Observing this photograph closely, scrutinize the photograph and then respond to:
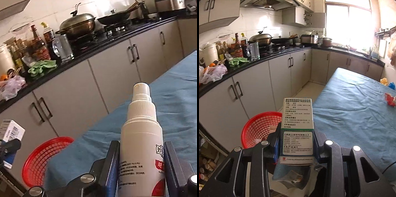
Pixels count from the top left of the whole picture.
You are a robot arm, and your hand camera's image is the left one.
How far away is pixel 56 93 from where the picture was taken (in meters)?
0.980

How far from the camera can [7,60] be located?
99.8cm

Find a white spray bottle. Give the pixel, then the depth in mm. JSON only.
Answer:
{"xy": [141, 152], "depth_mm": 93}

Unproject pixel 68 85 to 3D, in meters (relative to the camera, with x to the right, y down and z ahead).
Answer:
(-0.182, -0.079, 1.014)

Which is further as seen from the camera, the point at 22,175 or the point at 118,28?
the point at 118,28

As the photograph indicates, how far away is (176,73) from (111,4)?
5.019 feet

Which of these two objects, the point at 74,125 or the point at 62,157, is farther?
the point at 74,125

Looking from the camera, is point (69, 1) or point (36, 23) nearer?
point (36, 23)

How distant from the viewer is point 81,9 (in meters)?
1.523

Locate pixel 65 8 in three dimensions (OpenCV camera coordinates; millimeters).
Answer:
(-346, -817, 1422)

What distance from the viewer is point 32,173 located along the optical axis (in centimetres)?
50.2

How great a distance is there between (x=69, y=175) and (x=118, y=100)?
99.0 cm

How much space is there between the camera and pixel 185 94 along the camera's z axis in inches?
15.93

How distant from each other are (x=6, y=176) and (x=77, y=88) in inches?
27.79

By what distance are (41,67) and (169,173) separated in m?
1.008

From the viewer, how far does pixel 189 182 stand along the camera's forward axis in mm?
64

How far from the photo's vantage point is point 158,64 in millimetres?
1476

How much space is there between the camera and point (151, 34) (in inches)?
53.46
